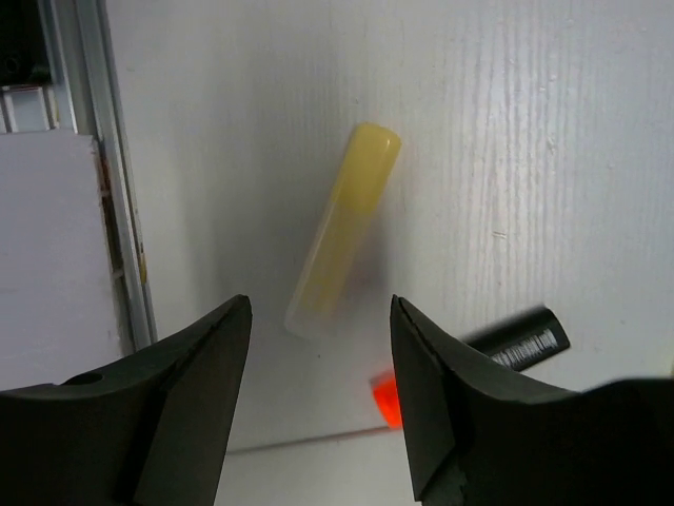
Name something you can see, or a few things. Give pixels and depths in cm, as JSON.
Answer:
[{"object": "orange-capped black marker", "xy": [384, 399], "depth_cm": 22.7}, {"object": "highlighter", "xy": [348, 221], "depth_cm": 21.0}, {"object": "metal rail", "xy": [110, 211], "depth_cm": 24.7}]

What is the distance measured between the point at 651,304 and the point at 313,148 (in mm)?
190

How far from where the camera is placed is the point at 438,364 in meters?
0.086

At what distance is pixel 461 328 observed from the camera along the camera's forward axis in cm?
22.5

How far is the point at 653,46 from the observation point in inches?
7.15

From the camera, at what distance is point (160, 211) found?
0.240m

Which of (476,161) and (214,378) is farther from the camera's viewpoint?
(476,161)

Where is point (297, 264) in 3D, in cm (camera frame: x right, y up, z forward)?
(-2.2, -0.3, 23.2)

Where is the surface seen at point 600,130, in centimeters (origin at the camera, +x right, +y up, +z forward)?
(12.4, 6.1, 19.2)

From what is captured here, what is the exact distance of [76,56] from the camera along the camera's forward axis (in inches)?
8.91

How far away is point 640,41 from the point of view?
182 mm

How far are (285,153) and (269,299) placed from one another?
8.4 centimetres

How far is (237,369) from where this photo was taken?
12.8 centimetres

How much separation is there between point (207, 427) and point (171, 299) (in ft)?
0.544

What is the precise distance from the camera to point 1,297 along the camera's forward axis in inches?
10.53

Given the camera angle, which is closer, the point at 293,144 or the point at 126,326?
the point at 293,144

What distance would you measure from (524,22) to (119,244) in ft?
0.817

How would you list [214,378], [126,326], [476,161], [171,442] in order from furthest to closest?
[126,326] > [476,161] > [214,378] > [171,442]
